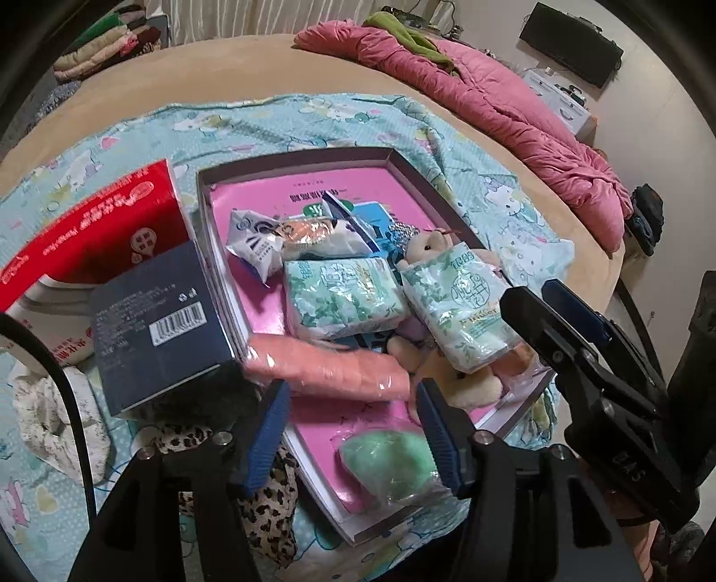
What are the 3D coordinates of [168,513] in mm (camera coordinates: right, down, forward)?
(-53, 57, 48)

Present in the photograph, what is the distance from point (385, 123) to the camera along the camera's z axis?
1.264 feet

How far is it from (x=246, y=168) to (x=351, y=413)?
233mm

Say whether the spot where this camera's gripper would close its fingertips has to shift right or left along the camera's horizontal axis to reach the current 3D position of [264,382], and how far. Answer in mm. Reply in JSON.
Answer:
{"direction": "left", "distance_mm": 45}

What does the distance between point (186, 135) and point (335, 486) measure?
0.442 m

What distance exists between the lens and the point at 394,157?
0.290 meters

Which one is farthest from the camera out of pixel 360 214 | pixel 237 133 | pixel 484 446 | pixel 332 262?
pixel 237 133

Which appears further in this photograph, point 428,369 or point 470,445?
point 428,369

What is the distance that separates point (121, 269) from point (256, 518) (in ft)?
0.500

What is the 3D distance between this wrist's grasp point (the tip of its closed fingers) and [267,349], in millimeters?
46

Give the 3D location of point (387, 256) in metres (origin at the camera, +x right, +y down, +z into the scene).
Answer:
(0.028, -0.049, 0.236)

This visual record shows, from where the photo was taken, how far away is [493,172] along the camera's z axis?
383 mm

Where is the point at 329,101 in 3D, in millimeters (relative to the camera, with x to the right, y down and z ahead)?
(-48, -388, 395)

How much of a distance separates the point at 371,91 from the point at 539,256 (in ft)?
1.705

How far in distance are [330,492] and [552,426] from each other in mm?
224

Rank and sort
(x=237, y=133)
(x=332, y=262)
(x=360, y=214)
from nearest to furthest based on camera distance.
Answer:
(x=332, y=262)
(x=360, y=214)
(x=237, y=133)

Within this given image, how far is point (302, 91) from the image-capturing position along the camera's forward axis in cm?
40.7

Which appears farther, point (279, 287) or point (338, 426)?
point (279, 287)

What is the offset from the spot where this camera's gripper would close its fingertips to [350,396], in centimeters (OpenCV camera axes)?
(-0.2, 1.1, 1.6)

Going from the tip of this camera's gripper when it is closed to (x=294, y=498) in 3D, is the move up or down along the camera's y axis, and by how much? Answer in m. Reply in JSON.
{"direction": "down", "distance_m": 0.051}

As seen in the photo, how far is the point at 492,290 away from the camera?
0.151 m

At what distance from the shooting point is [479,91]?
1.854 ft

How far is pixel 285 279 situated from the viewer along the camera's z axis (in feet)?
0.574

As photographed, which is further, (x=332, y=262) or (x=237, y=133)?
(x=237, y=133)

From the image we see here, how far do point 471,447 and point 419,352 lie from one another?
10.8 centimetres

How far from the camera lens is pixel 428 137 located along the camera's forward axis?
38.9 cm

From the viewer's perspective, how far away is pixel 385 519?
0.405 feet
